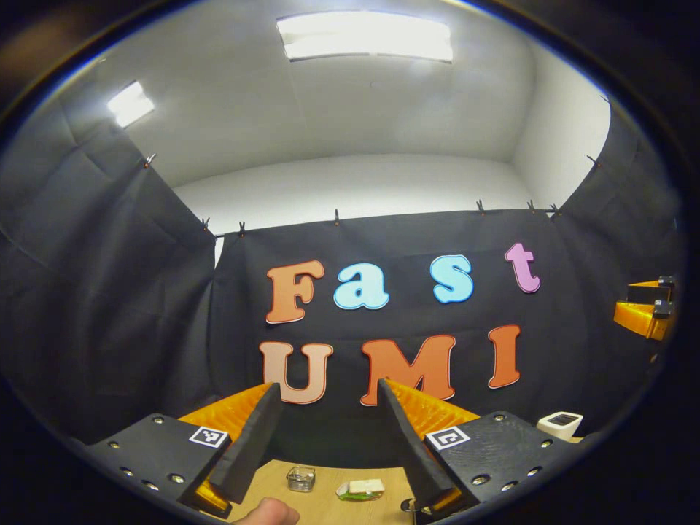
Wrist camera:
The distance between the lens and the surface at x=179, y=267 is 0.74 metres.
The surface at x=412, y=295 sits 0.93 metres from the camera.
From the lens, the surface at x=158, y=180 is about 0.61 metres away.
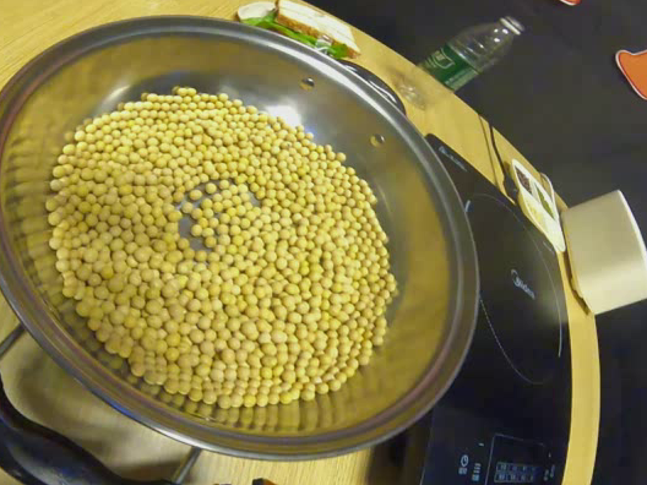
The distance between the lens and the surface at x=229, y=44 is 0.22 metres.
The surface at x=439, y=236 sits 0.25 metres from the camera.
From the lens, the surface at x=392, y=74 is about 0.50 metres away.
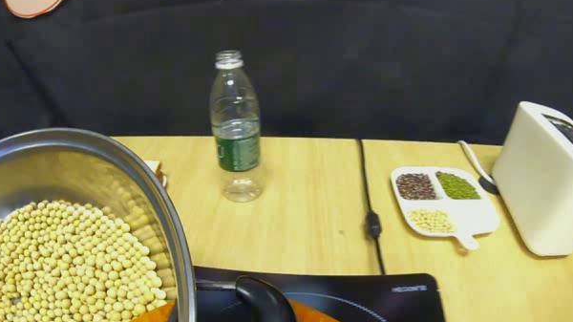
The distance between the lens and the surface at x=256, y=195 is 0.33 metres.
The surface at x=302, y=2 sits 0.51 metres from the camera.
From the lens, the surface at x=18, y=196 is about 0.18 metres away.
